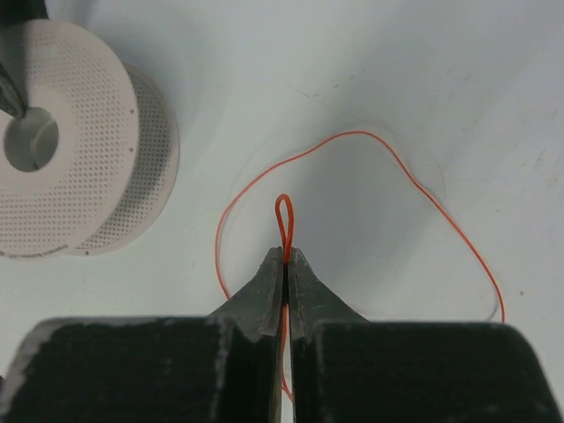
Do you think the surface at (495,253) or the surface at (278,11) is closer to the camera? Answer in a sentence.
That would be the surface at (495,253).

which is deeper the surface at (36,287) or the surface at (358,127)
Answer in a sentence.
The surface at (36,287) sits farther back.

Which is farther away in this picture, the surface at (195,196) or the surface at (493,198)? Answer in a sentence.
The surface at (195,196), it's more distant.

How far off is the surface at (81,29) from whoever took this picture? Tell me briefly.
28.6 centimeters.

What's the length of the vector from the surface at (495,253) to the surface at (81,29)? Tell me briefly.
37.4 centimeters

